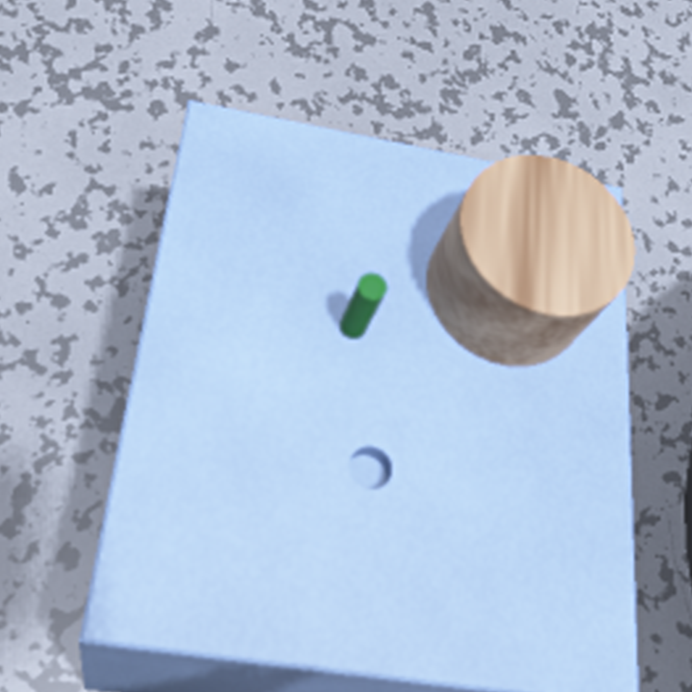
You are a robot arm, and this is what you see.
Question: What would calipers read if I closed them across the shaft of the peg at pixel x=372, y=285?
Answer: 0.4 centimeters

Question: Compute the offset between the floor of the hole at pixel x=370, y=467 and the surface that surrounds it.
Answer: 0.4 centimeters

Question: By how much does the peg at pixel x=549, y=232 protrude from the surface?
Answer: 1.9 centimeters

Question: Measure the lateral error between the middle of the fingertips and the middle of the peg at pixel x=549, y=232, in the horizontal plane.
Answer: 7.6 centimeters

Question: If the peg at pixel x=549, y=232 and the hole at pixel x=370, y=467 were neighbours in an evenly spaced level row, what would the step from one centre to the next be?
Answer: 3.8 centimeters

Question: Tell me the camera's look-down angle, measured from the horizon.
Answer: 63°

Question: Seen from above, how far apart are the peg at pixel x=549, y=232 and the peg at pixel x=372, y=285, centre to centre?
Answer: 2.7 centimeters

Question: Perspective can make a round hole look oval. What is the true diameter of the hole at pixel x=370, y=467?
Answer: 0.6 centimeters

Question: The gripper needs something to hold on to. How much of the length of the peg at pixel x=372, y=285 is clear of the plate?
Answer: 1.4 centimeters

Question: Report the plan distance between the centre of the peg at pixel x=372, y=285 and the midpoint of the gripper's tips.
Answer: 6.2 centimeters

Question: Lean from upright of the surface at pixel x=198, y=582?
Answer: 90°

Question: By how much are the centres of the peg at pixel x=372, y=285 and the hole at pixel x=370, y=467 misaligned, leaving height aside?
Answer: 2.2 centimeters

